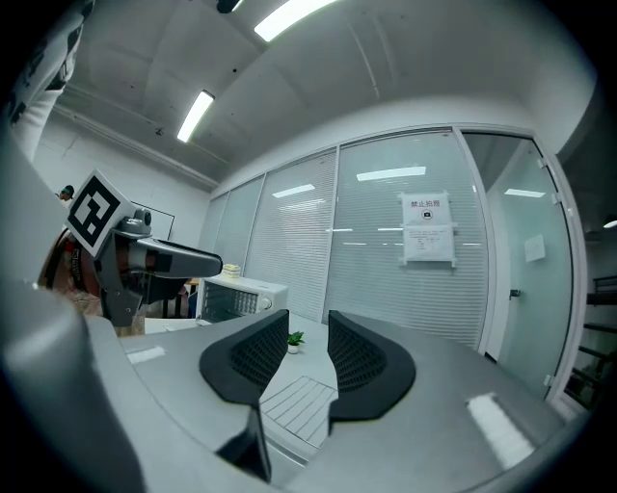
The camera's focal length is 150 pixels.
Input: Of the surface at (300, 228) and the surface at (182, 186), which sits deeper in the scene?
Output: The surface at (182, 186).
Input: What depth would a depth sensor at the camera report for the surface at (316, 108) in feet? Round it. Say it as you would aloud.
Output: Six feet.
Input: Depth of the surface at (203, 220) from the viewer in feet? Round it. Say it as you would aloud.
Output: Ten feet.
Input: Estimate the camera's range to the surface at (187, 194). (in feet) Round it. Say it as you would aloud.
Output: Nine feet.
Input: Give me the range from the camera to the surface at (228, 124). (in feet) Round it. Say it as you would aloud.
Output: Seven feet.
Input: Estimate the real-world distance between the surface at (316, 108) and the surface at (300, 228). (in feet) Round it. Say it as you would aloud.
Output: Six feet.
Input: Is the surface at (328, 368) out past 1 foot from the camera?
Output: Yes.
